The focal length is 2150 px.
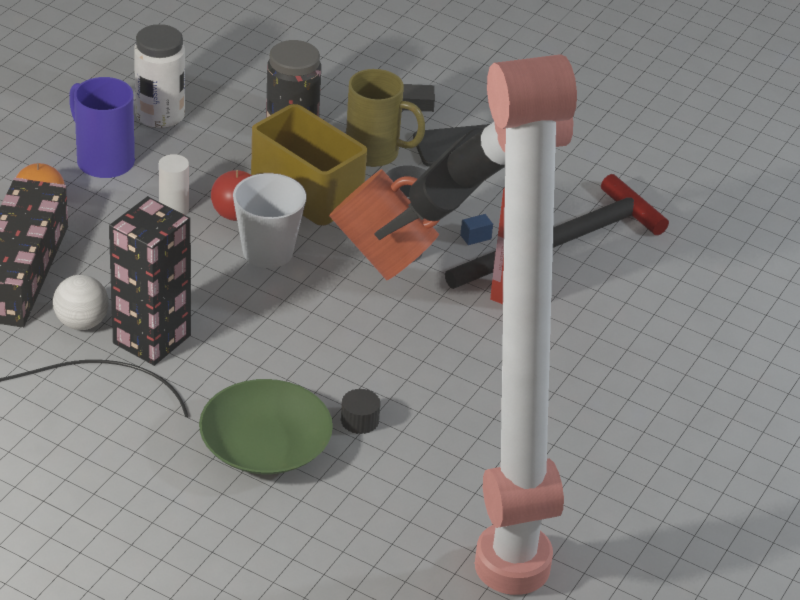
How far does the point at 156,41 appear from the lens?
2852mm

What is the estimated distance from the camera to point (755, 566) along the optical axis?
2.388 meters

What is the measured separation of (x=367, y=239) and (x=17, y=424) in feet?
1.535

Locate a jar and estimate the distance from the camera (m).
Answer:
[293, 77], 2.864 m

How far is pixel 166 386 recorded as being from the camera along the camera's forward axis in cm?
254.6

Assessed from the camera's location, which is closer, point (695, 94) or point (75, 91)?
point (75, 91)

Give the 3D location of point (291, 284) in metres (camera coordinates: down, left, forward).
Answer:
(-0.019, 0.136, 2.699)

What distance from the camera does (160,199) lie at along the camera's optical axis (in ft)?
9.101

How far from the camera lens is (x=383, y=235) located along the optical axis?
2544 millimetres

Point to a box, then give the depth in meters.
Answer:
(28, 244), 2.619 meters

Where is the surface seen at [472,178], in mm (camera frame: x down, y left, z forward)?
(-137, -82, 2431)

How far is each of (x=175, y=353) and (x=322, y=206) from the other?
12.15 inches

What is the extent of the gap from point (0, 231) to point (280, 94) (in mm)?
454

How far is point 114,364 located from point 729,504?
742 mm

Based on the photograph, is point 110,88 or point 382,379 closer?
point 382,379

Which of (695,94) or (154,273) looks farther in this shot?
(695,94)

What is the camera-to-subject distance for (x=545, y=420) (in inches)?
87.79

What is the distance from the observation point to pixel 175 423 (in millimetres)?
2501

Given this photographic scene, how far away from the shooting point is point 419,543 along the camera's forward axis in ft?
7.818
